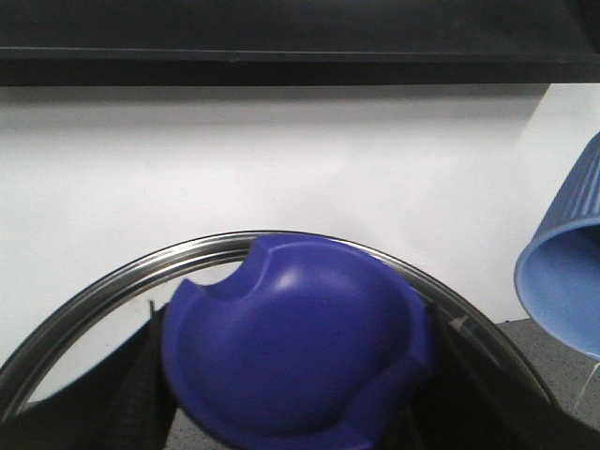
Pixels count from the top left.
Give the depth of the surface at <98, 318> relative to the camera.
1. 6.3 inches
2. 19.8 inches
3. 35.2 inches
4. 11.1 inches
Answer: 1.
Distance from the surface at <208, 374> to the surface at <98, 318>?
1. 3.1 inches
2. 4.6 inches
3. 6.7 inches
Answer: 1.
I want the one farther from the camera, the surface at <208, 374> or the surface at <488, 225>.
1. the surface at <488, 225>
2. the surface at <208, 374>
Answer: 1.
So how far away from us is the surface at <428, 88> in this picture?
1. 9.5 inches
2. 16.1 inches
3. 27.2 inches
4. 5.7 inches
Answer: 2.
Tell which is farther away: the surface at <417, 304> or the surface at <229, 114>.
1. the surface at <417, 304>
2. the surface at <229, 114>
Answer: 2.
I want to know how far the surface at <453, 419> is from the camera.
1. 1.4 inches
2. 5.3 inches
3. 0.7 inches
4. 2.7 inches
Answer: 4.
